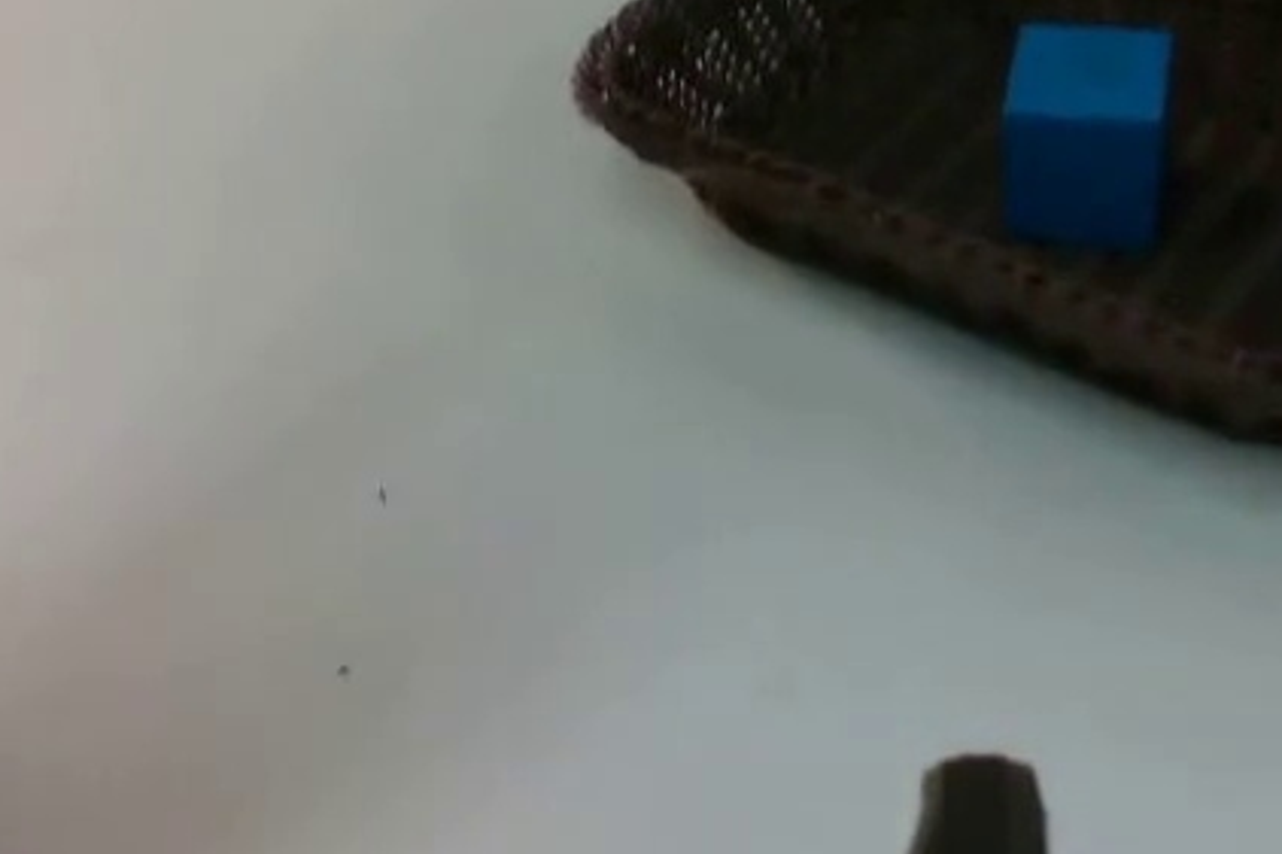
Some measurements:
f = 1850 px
### Give your best guess for how wide the blue cube is.
4.9 cm

### What's the distance to the blue cube from the camera position?
57.5 cm

